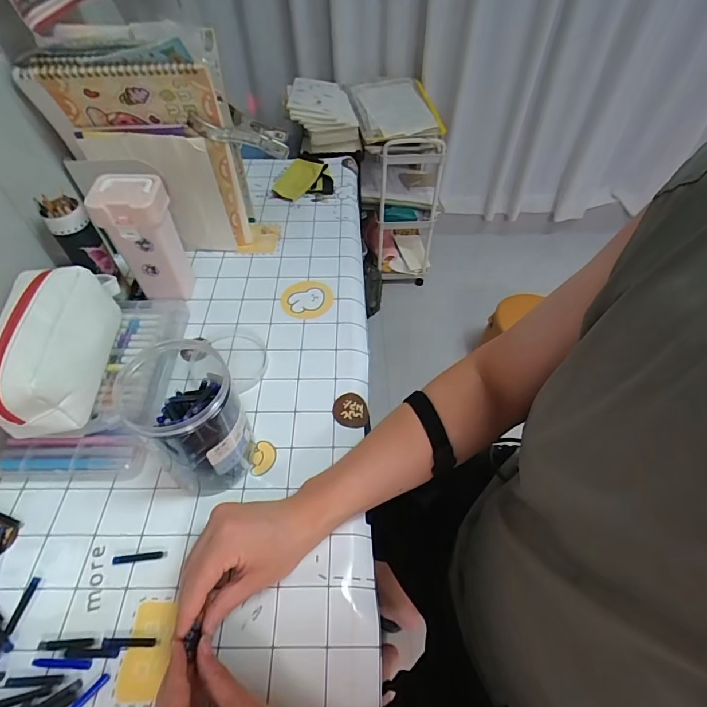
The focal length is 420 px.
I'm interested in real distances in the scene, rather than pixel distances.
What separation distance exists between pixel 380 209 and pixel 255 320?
1.07 m

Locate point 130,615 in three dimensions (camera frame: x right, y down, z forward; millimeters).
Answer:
(-210, 247, 394)

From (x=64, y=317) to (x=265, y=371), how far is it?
23.4 cm

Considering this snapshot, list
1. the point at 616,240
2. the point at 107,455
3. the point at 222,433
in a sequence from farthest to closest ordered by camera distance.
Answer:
the point at 107,455 → the point at 222,433 → the point at 616,240

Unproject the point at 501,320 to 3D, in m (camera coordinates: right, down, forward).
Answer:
(0.482, -0.108, 1.367)

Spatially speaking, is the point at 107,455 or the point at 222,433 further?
the point at 107,455

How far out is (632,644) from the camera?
22.4 centimetres

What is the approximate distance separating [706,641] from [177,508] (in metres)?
0.44

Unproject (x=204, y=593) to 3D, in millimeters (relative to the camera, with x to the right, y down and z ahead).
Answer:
(-123, 198, 345)

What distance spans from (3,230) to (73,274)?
0.09m

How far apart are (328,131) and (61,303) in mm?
1092

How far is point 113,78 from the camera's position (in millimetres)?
493

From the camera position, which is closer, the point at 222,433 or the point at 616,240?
the point at 616,240

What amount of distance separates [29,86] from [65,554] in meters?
0.54

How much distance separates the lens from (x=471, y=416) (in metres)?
0.43

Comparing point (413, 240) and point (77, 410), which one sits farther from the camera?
point (413, 240)

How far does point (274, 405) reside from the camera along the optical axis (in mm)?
536

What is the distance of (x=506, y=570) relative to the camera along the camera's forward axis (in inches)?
14.51

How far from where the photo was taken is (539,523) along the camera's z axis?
32.0cm

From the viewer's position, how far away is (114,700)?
14.02 inches

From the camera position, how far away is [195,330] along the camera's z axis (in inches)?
23.92

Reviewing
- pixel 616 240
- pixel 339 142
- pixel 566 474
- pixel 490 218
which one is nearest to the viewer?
pixel 566 474

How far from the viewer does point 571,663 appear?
27.0 cm
